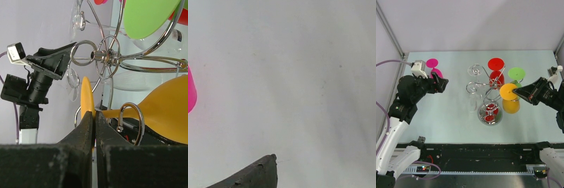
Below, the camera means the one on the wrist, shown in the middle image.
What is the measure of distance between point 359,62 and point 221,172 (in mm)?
297

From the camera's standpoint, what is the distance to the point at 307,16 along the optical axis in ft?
1.888

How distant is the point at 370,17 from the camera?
1.987 ft

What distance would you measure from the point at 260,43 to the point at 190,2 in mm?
124

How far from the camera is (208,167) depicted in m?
0.416

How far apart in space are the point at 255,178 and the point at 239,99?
0.354m

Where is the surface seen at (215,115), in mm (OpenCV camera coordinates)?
(-88, 31, 453)

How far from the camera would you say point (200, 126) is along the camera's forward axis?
0.442 meters

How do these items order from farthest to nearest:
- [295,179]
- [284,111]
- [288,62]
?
1. [288,62]
2. [284,111]
3. [295,179]

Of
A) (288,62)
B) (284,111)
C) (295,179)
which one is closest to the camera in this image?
(295,179)

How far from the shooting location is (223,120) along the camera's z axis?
0.451m

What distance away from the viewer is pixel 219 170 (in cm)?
41.6

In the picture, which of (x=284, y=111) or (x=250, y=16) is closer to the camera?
(x=284, y=111)

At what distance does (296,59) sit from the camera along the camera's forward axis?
20.63 inches

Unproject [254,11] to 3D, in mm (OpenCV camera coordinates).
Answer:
(-43, -141, 559)

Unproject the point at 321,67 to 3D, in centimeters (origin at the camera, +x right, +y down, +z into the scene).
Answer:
(6.8, -4.6, 52.4)

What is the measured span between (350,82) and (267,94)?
14.5 centimetres

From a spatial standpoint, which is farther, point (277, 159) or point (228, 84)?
point (228, 84)

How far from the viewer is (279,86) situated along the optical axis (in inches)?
19.38

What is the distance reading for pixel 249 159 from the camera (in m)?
0.427

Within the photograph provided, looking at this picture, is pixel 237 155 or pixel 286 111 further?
pixel 286 111

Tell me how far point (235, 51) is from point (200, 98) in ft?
0.314

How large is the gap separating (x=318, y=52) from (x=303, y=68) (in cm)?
4.7
